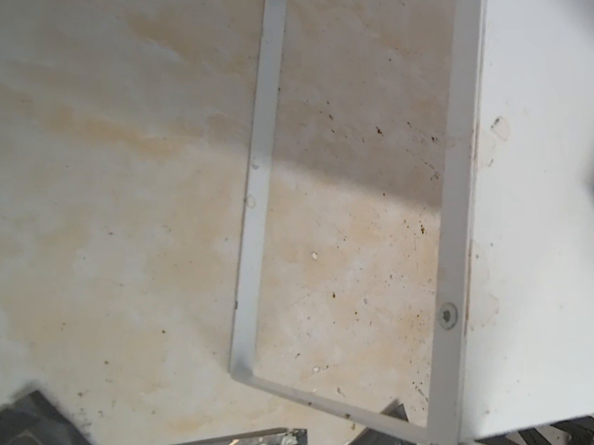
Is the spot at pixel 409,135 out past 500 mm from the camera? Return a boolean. False
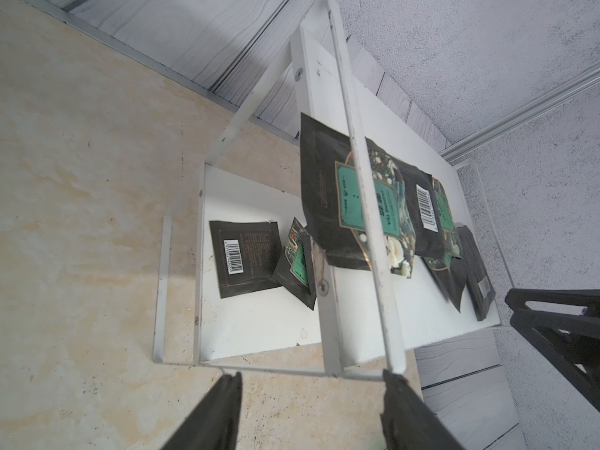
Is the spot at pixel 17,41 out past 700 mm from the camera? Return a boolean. False
